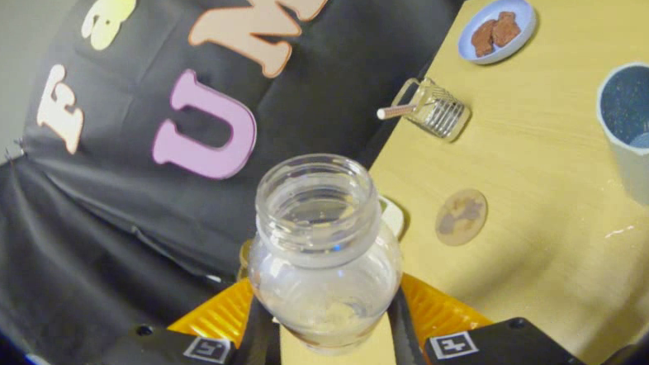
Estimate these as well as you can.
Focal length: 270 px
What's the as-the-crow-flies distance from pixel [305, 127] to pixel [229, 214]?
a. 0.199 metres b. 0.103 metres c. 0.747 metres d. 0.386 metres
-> d
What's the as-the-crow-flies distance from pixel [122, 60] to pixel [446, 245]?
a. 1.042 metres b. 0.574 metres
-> a
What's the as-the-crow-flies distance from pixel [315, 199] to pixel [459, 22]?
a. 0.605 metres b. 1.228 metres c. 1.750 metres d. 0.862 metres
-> d
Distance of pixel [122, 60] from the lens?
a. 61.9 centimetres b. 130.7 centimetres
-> a
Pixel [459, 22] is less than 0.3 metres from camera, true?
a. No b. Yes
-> a
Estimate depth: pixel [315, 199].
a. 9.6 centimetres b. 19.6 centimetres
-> a
